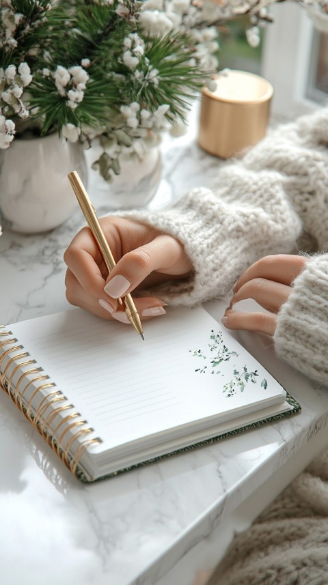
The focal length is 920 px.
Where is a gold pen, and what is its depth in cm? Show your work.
Position in the image: (103, 246)
Opposite edges: (72, 172), (143, 338)
Apparent size = sqrt((143 - 72)^2 + (338 - 172)^2) = 181 px
Physical size ≈ 12.8 cm
Depth = focal length * physical size / apparent size = 920 * 12.8 / 181 = 65.1 cm
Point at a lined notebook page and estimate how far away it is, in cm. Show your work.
Position in the image: (147, 371)
Opposite edges: (20, 342), (283, 391)
Apparent size = sqrt((283 - 20)^2 + (391 - 342)^2) = 268 px
Physical size ≈ 18.1 cm
Depth = focal length * physical size / apparent size = 920 * 18.1 / 268 = 62.1 cm
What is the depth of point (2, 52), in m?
0.654
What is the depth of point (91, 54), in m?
0.689
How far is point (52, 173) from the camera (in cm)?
71.5
